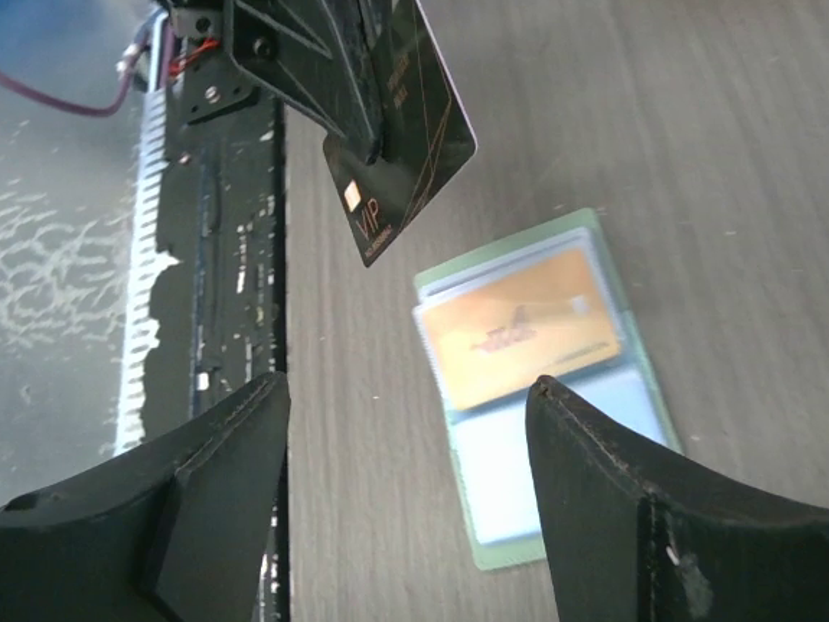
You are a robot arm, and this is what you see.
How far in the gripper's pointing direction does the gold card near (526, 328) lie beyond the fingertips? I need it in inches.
4.2 inches.
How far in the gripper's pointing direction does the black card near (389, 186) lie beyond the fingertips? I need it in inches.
3.1 inches.
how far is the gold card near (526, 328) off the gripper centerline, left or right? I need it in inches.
Right: 2.3 inches.
